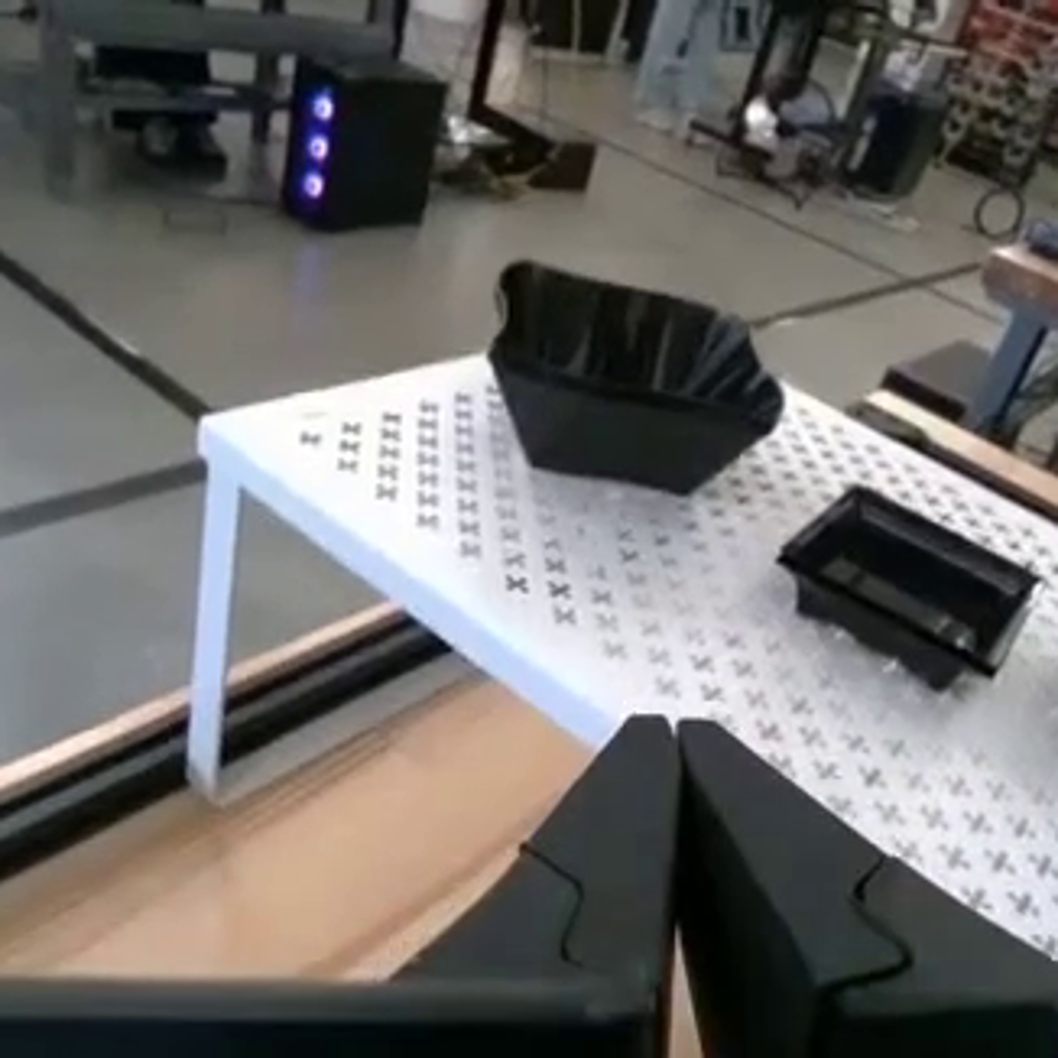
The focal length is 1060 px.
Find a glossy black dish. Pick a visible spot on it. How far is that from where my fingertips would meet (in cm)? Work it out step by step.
Where the fingertips would meet: pixel (689, 778), depth ≈ 11.0 cm
Glossy black dish: pixel (673, 352), depth ≈ 36.5 cm
Forward = object depth - fingertip depth = 36.5 - 11.0 = 25.5 cm
Right of the fingertips ≈ 1.8 cm
Down from the fingertips ≈ -10.3 cm
Straight-line distance = √(forward² + right² + down²) = √(25.5² + 1.8² + (-10.3)²) = 27.6 cm
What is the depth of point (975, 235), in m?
5.054
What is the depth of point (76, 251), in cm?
274.0
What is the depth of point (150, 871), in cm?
34.6
